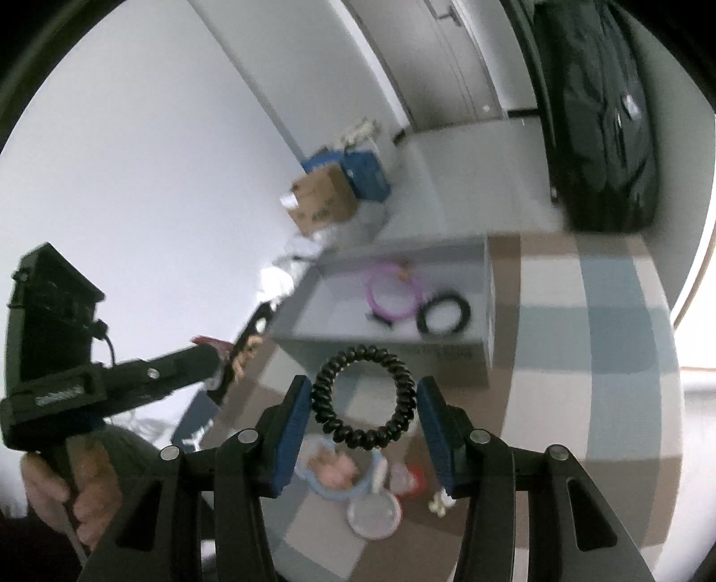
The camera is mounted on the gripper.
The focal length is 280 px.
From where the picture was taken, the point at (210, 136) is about 0.831 m away.
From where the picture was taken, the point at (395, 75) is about 1.716 m away.
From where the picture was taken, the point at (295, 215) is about 1.143 m away.
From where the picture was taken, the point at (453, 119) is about 1.867 m away.
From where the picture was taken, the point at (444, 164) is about 1.438 m away.
